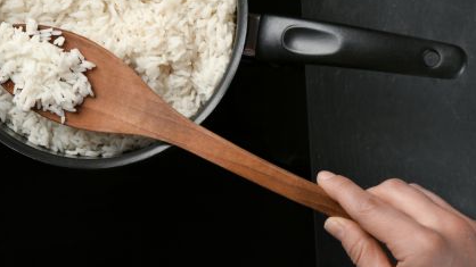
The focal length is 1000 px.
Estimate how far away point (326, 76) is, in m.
0.75
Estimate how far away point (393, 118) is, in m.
0.76
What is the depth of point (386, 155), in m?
0.75
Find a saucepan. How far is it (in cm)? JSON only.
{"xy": [247, 30], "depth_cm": 63.8}
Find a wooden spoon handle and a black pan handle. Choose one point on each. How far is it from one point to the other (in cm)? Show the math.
Wooden spoon handle: pixel (252, 167), depth ~ 62.2 cm
Black pan handle: pixel (350, 47), depth ~ 62.7 cm
Offset in the image plane ~ 9.7 cm
Depth offset = 62.7 - 62.2 = 0.5 cm
Distance = sqrt(offset in the image plane**2 + depth offset**2) = sqrt(9.7**2 + 0.5**2) = 9.7 cm
